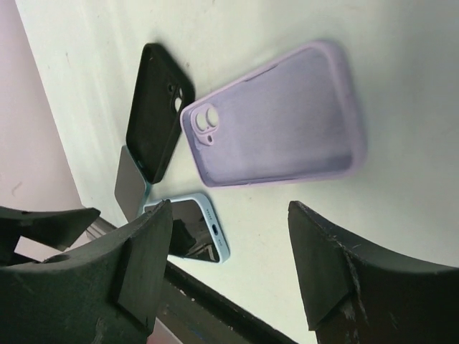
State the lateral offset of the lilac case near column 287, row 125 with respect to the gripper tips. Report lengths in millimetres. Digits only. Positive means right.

+37

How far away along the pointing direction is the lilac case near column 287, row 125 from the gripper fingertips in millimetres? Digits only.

57

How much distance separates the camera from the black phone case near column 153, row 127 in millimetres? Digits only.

308

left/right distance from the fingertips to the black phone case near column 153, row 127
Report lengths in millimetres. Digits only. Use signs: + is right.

-85

